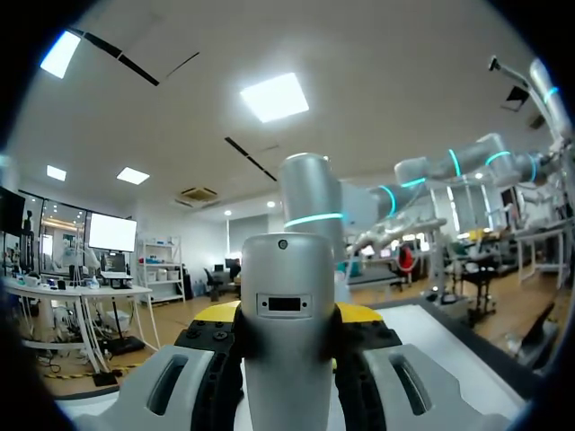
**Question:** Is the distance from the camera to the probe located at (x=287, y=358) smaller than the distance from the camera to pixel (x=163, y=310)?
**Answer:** yes

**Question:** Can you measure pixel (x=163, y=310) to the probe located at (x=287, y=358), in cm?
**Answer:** roughly 428.3cm

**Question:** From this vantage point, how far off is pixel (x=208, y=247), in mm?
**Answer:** roughly 5492mm

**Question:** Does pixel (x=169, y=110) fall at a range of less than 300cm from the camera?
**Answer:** yes

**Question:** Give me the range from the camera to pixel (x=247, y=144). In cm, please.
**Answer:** roughly 257.9cm

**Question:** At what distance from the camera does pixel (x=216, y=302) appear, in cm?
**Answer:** roughly 422.2cm

